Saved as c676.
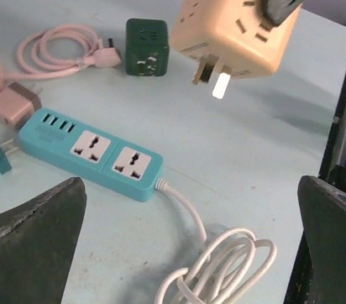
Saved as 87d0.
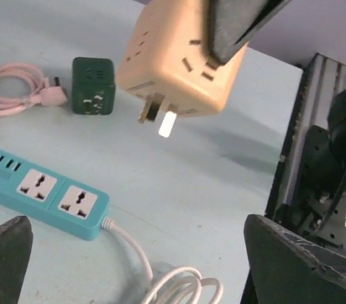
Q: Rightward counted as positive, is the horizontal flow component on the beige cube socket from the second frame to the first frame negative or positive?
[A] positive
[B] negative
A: [A]
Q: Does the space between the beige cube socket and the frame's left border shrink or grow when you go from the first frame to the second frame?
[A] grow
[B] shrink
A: [B]
